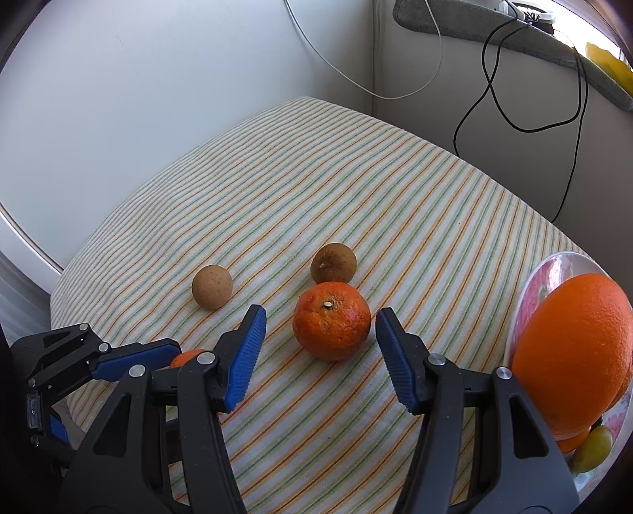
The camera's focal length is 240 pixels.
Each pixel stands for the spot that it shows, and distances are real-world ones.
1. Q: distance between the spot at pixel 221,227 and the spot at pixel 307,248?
7.0 cm
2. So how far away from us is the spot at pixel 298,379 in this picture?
11.4 cm
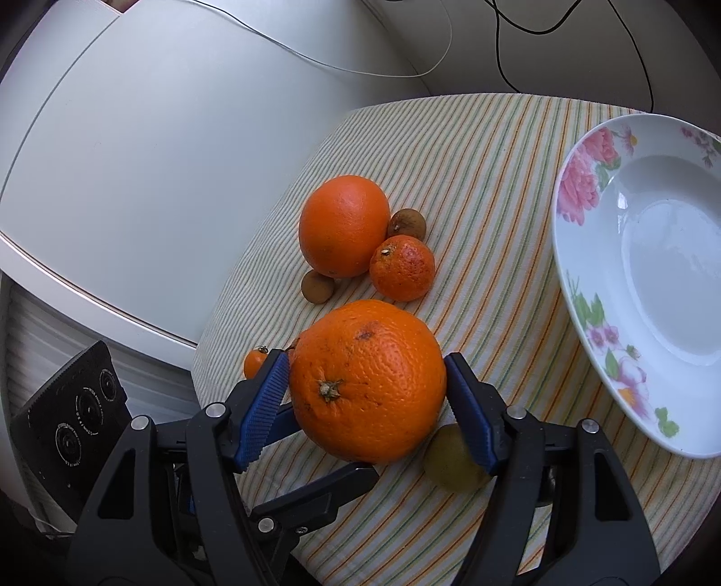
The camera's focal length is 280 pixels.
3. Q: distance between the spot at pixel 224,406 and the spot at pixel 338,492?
5.4 cm
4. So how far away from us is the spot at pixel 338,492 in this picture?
8.4 cm
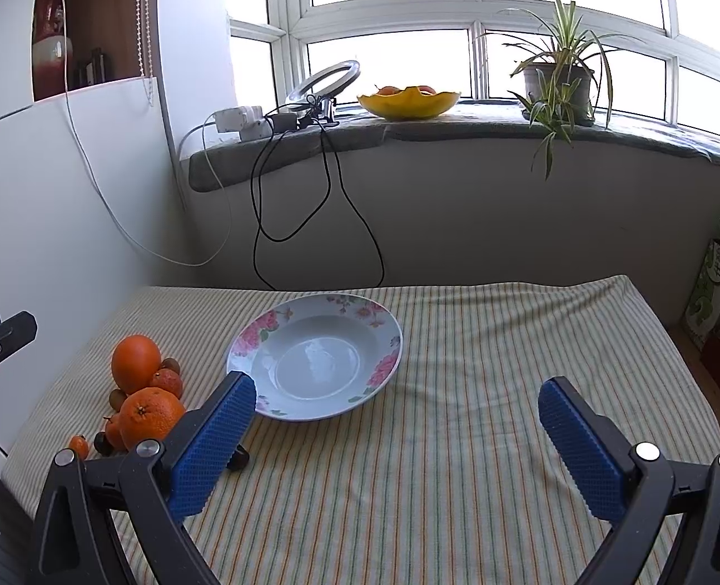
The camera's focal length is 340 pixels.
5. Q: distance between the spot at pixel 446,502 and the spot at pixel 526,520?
6.0 cm
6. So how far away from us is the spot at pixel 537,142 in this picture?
47.1 cm
